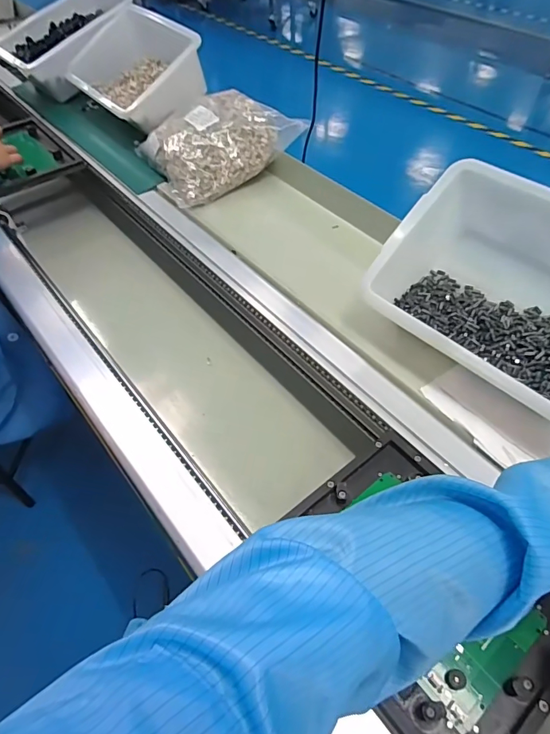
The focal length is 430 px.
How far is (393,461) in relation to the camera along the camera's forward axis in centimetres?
44.5

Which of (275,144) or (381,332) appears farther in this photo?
(275,144)

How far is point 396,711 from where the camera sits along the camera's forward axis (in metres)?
0.314

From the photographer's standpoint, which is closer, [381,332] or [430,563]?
[430,563]

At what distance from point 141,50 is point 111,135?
0.683 ft

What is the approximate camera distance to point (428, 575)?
237 millimetres

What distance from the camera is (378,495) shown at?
30.2 centimetres

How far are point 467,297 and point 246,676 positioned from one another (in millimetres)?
486

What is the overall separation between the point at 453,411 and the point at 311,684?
35.4 centimetres

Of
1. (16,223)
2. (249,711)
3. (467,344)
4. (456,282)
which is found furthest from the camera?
(16,223)

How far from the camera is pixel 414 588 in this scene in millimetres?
233

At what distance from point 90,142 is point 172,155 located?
0.877 feet

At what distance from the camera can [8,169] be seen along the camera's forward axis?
818mm

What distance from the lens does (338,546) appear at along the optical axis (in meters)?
0.245

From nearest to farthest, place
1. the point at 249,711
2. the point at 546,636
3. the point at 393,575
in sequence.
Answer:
the point at 249,711
the point at 393,575
the point at 546,636

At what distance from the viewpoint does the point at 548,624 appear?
1.145 ft

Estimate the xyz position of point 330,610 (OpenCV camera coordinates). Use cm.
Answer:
(2.7, 12.0, 20.5)

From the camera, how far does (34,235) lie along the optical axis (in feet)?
3.052

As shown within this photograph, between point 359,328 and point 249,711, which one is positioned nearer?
point 249,711

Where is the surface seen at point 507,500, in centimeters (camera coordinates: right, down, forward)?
(13.8, 8.0, 24.8)

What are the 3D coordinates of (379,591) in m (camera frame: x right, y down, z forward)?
(0.057, 0.123, 0.227)

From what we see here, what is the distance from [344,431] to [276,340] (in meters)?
0.155

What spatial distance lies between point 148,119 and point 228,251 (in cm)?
35.0
